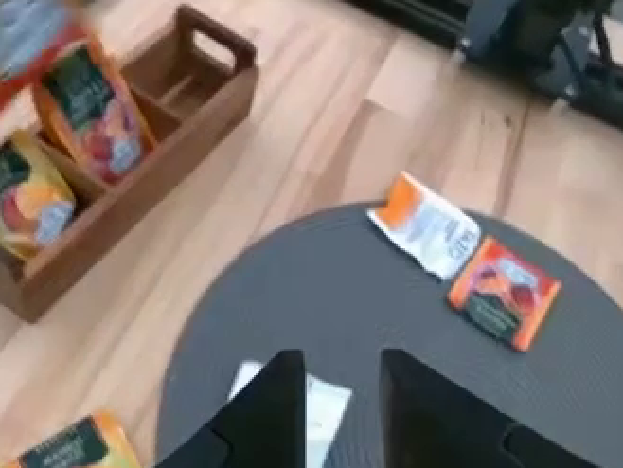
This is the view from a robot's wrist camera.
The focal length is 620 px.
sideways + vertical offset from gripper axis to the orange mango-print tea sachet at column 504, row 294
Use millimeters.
147 right / 112 down
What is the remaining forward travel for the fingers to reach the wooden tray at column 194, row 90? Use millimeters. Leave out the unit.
413
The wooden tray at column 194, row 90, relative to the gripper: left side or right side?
left
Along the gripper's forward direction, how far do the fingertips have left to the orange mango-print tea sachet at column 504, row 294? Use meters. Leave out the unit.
0.322
